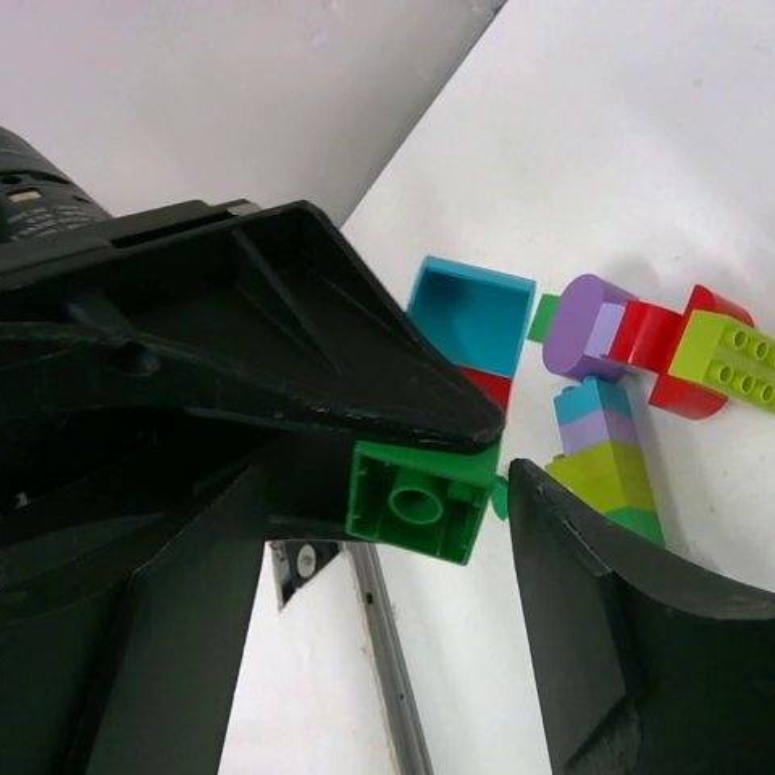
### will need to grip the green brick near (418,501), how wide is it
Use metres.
~0.031 m

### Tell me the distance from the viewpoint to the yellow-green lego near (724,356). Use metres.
~0.277 m

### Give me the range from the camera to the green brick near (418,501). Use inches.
~6.0 in

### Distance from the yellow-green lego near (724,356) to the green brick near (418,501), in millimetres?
~189 mm

